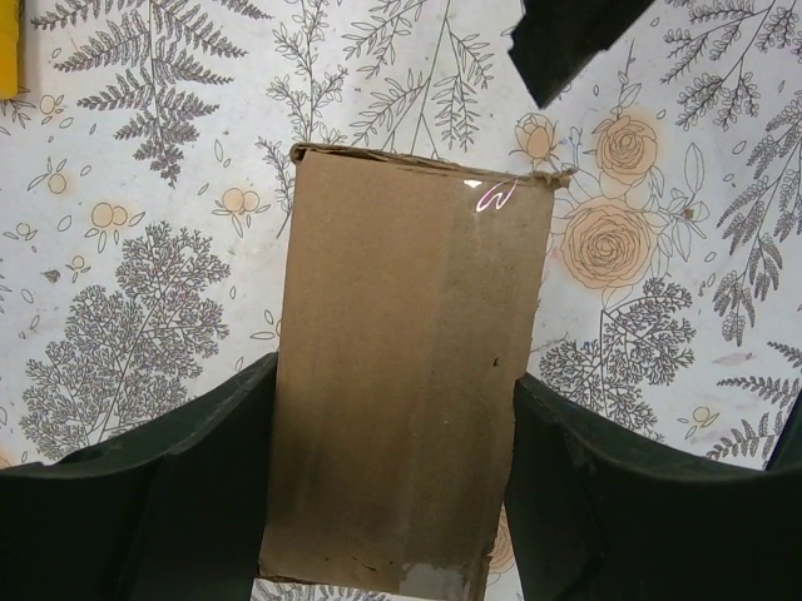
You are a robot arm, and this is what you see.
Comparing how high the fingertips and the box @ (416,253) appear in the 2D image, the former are lower.
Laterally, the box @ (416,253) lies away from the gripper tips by 7 mm right.
